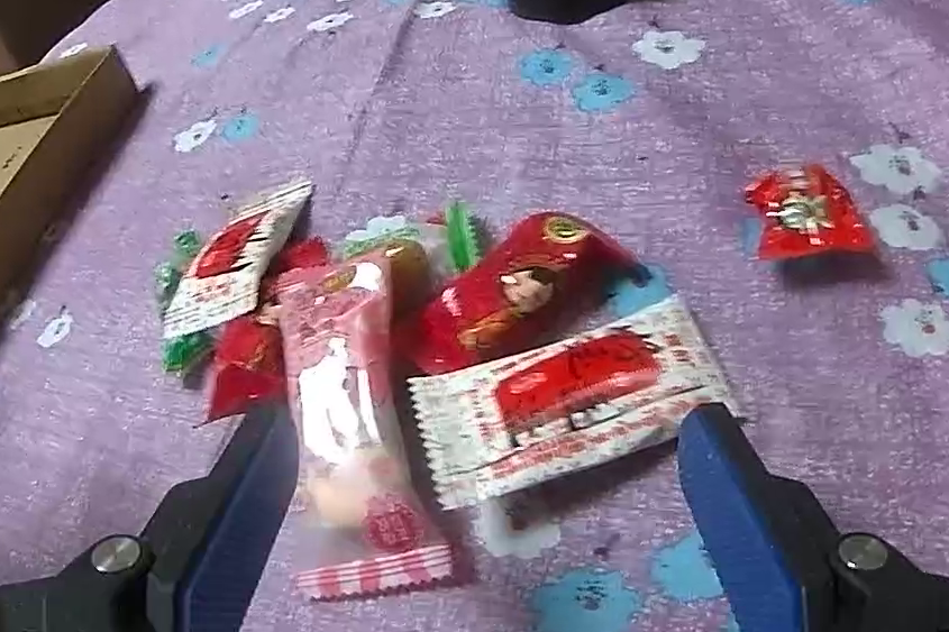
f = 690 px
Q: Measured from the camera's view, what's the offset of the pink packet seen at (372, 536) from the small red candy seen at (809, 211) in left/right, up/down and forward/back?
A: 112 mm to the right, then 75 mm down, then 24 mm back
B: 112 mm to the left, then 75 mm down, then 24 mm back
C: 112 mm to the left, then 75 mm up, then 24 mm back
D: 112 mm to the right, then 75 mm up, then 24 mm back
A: B: 112 mm to the left, then 75 mm down, then 24 mm back
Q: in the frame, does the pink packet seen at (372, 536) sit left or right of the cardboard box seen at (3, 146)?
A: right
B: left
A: A: right
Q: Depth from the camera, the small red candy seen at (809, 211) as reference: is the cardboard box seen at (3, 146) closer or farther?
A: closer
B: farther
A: B: farther
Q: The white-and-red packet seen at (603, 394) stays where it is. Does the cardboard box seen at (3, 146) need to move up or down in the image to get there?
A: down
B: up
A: A: down
